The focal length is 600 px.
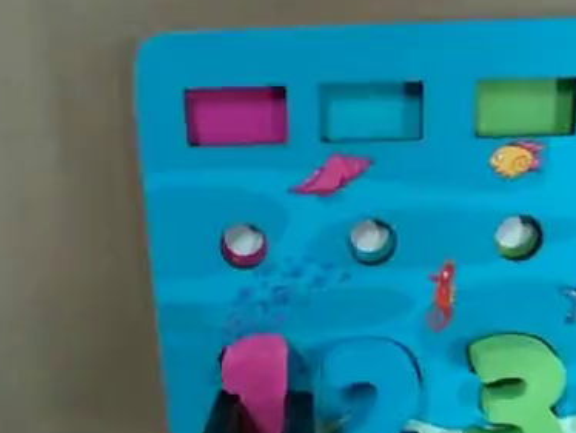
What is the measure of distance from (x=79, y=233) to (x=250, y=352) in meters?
0.057

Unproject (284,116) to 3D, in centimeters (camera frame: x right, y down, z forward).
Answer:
(-0.1, -2.5, 14.9)

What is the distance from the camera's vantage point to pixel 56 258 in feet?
0.539

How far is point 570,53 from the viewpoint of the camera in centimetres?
14.1

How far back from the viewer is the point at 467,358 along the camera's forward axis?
0.158 m

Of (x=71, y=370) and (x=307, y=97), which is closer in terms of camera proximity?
(x=307, y=97)

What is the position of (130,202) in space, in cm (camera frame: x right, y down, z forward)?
(-4.2, -0.4, 16.0)

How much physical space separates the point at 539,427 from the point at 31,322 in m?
0.143

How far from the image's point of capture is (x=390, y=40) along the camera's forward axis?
0.142 metres

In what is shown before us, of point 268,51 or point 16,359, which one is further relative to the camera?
point 16,359

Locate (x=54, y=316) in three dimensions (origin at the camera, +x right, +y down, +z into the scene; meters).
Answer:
(-0.066, 0.028, 0.168)

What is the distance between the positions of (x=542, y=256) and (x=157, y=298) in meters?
0.101

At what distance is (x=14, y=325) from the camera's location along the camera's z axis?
169 millimetres

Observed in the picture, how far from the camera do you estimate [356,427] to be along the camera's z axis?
0.160 meters

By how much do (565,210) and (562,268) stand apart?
15 millimetres

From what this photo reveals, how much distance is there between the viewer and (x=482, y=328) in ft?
0.514

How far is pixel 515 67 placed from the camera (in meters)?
0.142

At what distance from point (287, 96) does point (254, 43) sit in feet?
0.048

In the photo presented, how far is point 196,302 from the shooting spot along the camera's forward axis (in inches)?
6.24

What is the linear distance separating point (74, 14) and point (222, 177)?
5.4 centimetres
